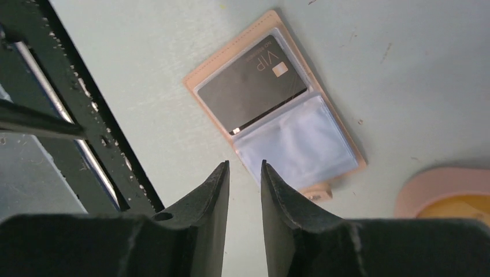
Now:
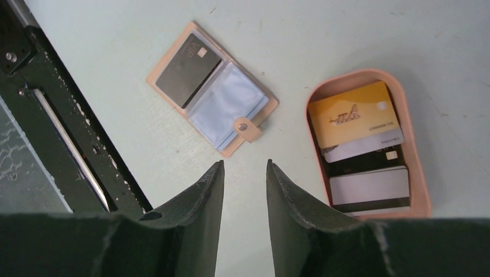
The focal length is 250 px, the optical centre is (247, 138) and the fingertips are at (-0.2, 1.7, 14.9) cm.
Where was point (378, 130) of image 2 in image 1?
out of view
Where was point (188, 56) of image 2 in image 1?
[256, 68]
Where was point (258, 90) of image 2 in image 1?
[347, 148]
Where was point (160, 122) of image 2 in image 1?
[195, 136]
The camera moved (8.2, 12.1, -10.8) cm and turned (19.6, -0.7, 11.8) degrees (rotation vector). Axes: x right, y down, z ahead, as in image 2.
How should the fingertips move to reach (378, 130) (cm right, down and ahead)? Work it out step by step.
Match in image 1: out of view, so can't triangulate
Depth by eye: about 27.1 cm
Right of the camera: about 14.4 cm
Down from the camera: about -0.9 cm
Offset = (right, down, depth) - fingertips = (14.4, -0.9, 27.1) - (-0.2, 1.7, 14.9) = (14.6, -2.6, 12.2) cm
Would closing now pinch that exact spot? no
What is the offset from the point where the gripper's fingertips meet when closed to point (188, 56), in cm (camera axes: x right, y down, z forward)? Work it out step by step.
Match in image 1: (256, 68)
Lens distortion: small
With the camera's turn undone = (256, 68) rotated by (-19.6, 0.7, -11.8) degrees = (253, 154)
Parallax in y = 154 - 56 = 98 px
Pixels from centre = 154 - 138 = 16 px
Depth = (focal length * move down - pixels from centre * move ahead) / parallax = (250 * 12.1 - 16 * (-10.8)) / 98 = (3025 - (-172.8)) / 98 = 3197.8 / 98 = 32.6 cm
Right of the camera: about -7.8 cm
Down from the camera: about -10.8 cm
Offset = (right, down, depth) - fingertips = (-7.8, -10.8, 32.6) - (-0.2, 1.7, 14.9) = (-7.6, -12.5, 17.7) cm
Would closing now pinch that exact spot? no
